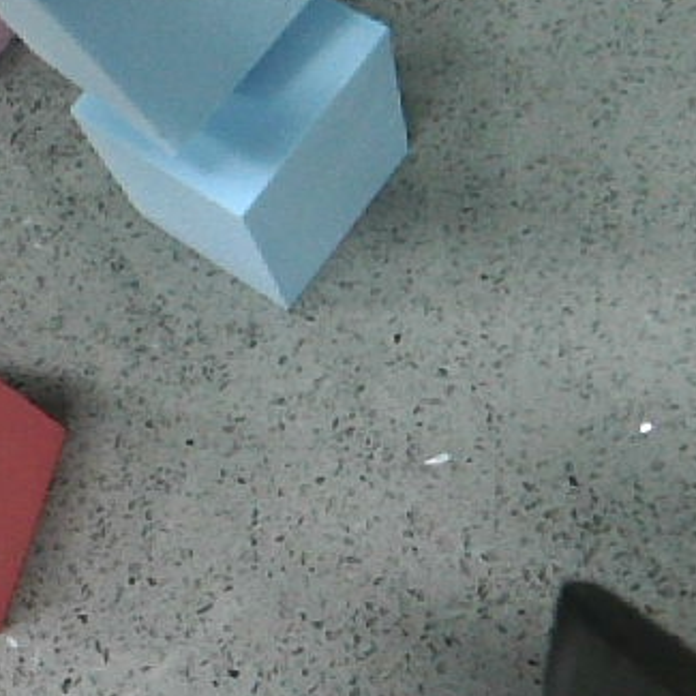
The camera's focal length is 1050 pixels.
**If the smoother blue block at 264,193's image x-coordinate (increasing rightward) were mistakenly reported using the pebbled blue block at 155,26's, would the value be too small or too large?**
too small

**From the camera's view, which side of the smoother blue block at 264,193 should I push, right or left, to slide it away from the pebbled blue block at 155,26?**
left

